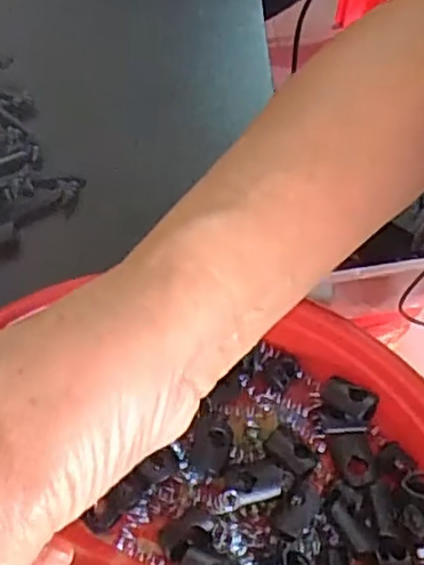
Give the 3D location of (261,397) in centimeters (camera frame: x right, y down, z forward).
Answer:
(1.9, 4.6, 28.3)

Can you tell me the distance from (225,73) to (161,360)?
0.261m

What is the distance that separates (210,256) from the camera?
19.8 cm

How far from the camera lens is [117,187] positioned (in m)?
0.459

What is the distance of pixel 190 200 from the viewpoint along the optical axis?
208 mm

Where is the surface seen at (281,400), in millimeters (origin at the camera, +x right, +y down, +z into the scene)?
(28, 47, 283)

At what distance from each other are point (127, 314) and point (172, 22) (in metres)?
0.267

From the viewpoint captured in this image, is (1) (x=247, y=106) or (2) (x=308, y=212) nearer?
(2) (x=308, y=212)

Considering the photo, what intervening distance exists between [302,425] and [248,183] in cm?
10.8

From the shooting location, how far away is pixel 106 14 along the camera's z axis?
0.393 m

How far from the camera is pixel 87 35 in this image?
0.395m

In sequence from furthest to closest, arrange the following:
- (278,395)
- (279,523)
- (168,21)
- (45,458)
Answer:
1. (168,21)
2. (278,395)
3. (279,523)
4. (45,458)

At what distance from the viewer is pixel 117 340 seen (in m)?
0.176

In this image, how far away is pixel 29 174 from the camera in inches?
13.05

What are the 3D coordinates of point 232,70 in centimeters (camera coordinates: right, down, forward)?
(1.1, -12.2, 39.8)

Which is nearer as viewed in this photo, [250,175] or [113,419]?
[113,419]

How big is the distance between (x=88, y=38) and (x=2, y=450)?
0.295 metres

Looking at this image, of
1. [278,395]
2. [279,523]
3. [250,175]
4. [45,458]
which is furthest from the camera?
[278,395]

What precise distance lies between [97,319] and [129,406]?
2.4cm

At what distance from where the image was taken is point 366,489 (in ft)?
0.857

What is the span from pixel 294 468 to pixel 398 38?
17.7 cm

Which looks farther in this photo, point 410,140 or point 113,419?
point 410,140

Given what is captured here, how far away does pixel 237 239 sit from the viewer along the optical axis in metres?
0.206
